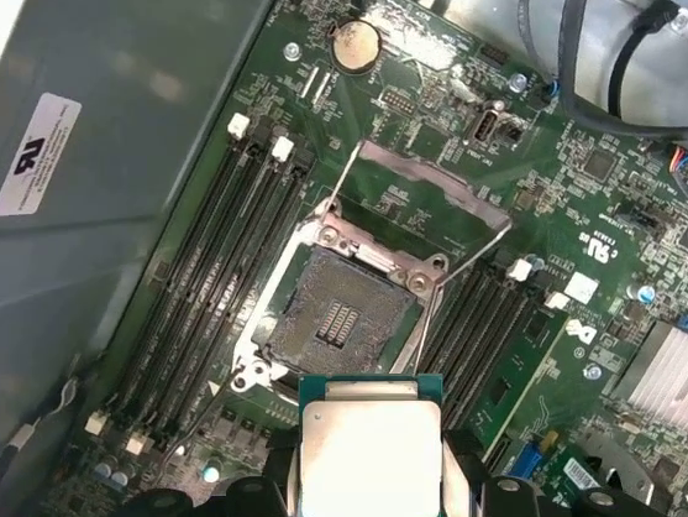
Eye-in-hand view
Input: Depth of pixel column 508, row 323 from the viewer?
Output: 23.0cm
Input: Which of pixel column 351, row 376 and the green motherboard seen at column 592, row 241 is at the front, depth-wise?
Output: pixel column 351, row 376
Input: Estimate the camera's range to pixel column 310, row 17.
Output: 21.6cm
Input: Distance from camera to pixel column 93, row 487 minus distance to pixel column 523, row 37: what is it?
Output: 7.1cm
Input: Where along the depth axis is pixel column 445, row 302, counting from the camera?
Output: 23.2cm
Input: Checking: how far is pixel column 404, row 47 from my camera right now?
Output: 21.8cm
